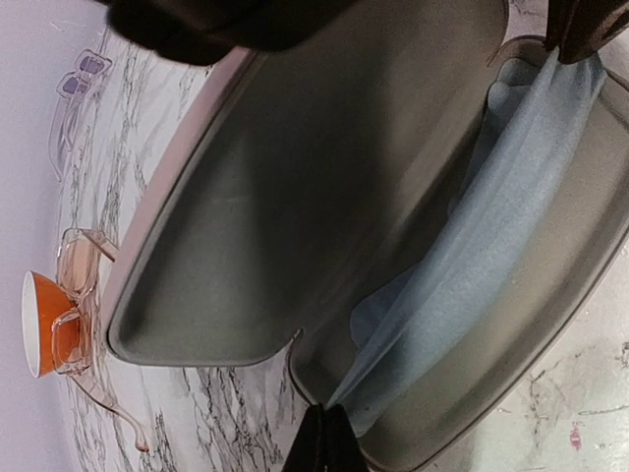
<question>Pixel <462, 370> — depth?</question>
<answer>10.1 centimeters.</answer>
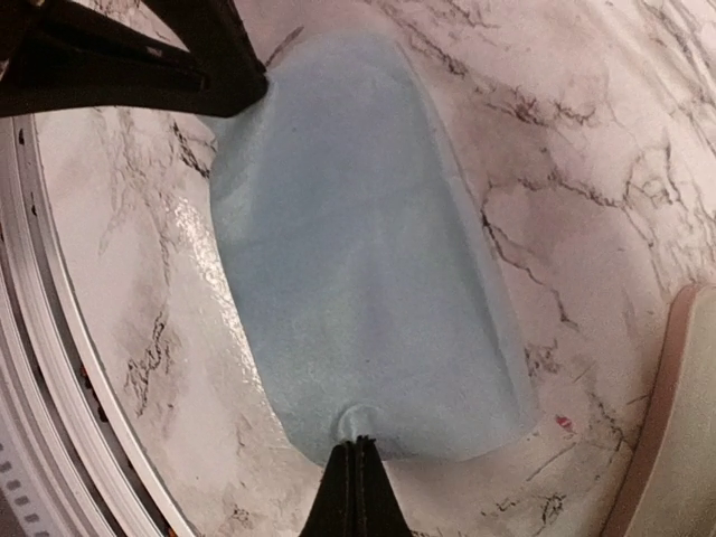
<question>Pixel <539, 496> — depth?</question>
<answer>11.4 centimeters.</answer>
